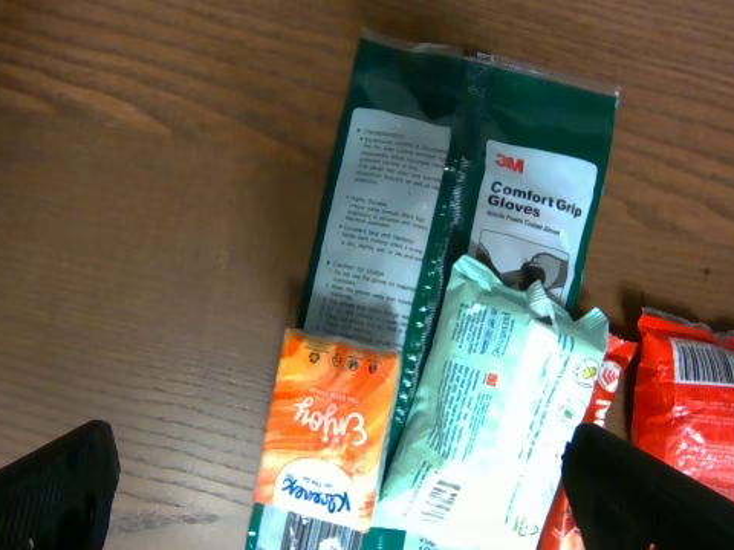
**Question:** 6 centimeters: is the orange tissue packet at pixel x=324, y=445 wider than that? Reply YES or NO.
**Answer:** NO

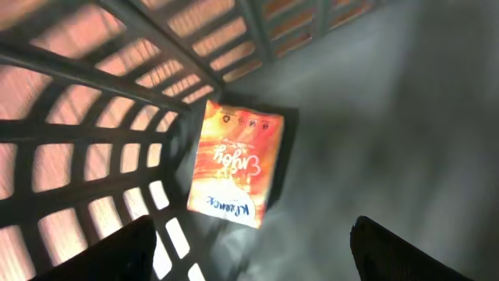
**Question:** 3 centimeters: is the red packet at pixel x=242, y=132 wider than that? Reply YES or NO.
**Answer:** YES

